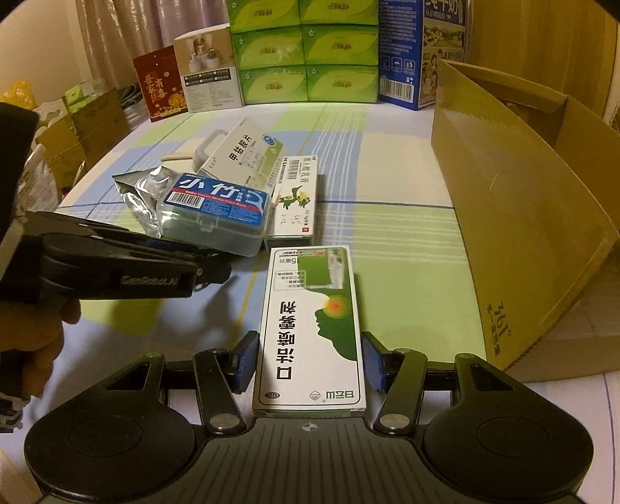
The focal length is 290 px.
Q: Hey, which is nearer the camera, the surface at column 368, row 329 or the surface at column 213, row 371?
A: the surface at column 213, row 371
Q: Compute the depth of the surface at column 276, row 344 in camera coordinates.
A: 5.0 inches
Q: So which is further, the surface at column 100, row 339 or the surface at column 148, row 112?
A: the surface at column 148, row 112
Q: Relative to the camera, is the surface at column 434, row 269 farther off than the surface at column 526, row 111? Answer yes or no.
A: no
